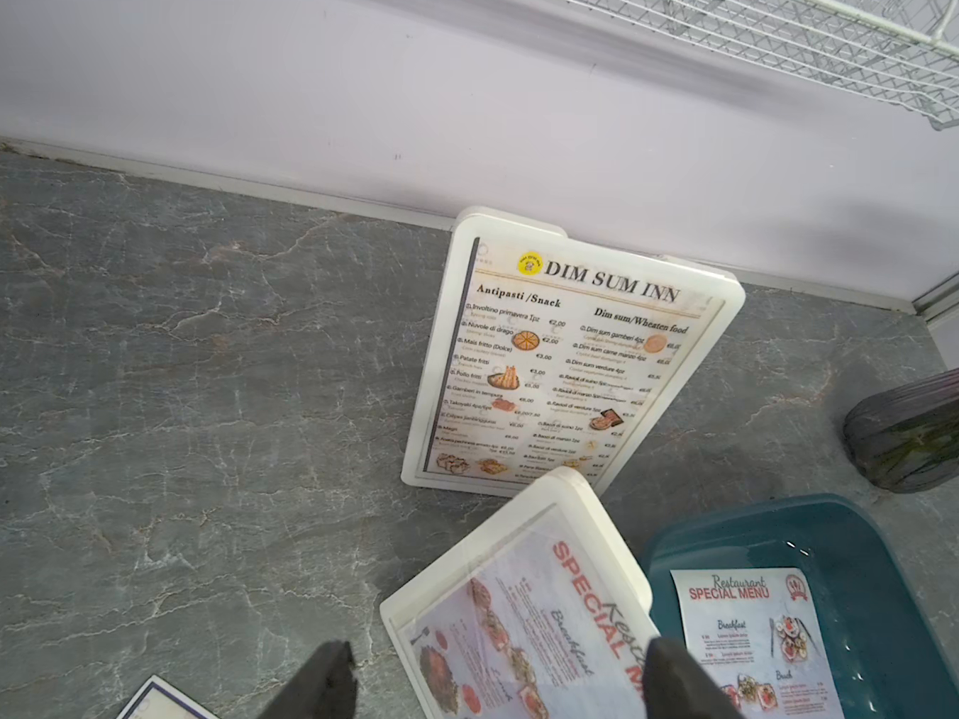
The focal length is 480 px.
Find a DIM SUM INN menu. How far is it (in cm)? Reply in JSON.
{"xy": [576, 331], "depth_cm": 28.4}
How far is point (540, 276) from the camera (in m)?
0.257
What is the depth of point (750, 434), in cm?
51.0
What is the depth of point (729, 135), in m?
0.481
